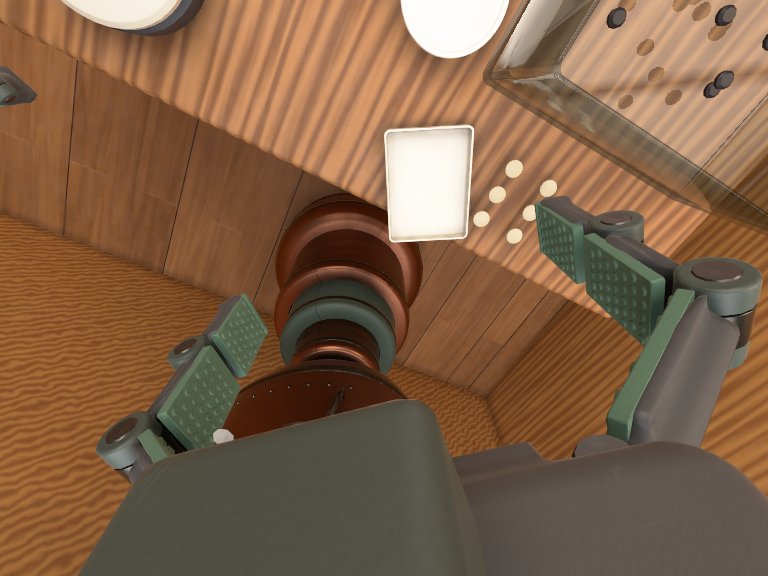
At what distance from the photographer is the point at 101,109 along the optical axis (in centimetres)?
115.4

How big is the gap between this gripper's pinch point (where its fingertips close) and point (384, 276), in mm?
784

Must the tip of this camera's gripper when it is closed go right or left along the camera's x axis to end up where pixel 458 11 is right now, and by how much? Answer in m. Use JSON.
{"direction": "right", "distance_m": 0.081}

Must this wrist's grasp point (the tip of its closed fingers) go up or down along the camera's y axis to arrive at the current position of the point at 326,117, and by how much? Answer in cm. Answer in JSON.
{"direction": "up", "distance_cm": 22.2}

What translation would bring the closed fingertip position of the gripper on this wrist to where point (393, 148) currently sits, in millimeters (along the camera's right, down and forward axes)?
(11, -187, 333)

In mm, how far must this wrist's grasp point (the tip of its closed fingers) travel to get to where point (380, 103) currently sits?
389

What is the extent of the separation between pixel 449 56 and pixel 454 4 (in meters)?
0.049

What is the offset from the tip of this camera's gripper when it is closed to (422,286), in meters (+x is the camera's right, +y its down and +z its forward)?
(0.155, 0.001, 1.312)

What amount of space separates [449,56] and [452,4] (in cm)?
4.9

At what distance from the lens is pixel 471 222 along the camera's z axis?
22.13 inches

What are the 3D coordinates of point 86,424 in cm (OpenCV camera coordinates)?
(-72.5, 33.3, 88.3)

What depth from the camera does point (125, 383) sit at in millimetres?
1010

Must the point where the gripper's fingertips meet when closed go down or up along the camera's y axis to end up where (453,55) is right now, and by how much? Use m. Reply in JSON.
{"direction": "up", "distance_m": 0.264}

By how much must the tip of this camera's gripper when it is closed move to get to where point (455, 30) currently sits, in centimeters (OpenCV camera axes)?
(7.9, -28.6, 24.1)

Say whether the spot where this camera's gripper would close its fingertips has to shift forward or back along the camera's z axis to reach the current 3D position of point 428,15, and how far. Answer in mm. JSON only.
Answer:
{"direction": "forward", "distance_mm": 234}

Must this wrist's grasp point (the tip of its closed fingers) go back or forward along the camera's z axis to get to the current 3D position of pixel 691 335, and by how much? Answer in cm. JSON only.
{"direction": "back", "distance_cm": 9.5}

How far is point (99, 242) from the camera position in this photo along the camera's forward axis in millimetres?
1371

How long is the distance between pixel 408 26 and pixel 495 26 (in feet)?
0.323

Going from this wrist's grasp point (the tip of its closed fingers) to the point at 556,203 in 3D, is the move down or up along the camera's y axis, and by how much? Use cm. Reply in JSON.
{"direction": "up", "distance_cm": 2.6}

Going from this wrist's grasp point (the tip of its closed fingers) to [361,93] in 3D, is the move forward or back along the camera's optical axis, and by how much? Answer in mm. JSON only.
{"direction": "forward", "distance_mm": 302}
